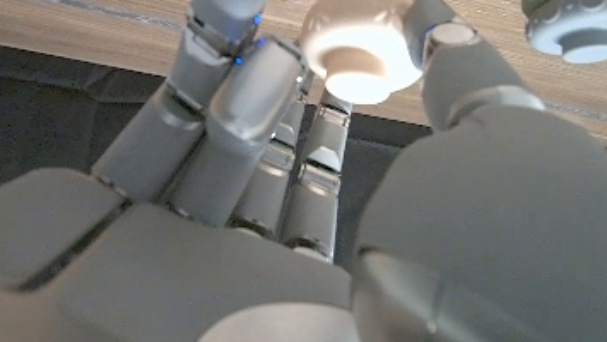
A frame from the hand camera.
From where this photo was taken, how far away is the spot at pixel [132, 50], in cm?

56.6cm

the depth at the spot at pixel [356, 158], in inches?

31.7in

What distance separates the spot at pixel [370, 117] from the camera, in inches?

32.1in

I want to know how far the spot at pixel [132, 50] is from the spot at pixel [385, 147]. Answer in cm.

52.3cm

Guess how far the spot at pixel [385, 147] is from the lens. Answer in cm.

82.3cm

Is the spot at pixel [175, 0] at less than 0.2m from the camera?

no

